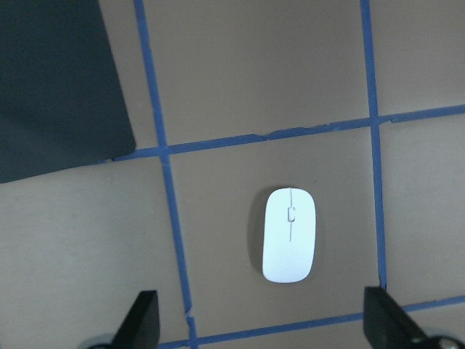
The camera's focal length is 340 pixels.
Would the gripper still be short of the mouse after advancing 27 cm in the direction it points? Reply YES or NO.
NO
What lateral offset separates the mouse from the gripper's fingertips?
4.9 cm to the right
